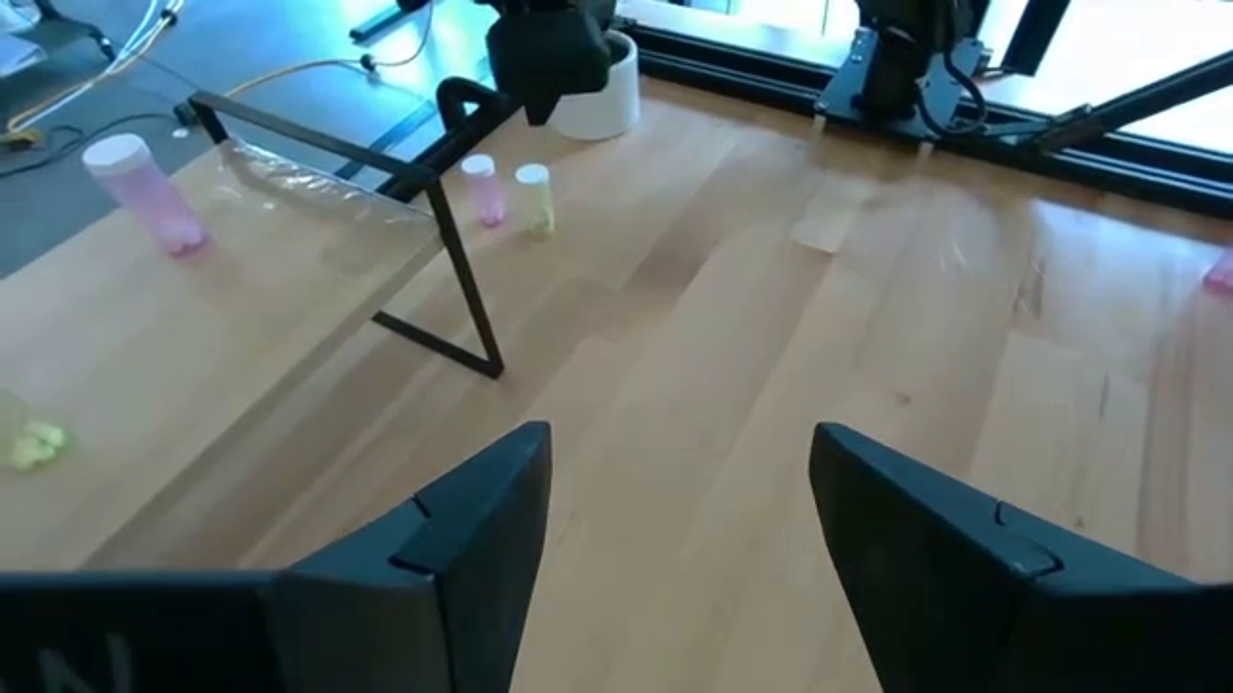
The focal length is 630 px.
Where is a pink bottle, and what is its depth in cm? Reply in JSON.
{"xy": [126, 172], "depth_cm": 30.8}
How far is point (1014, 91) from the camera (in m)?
0.637
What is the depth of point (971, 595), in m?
0.063
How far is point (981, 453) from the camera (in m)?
0.409
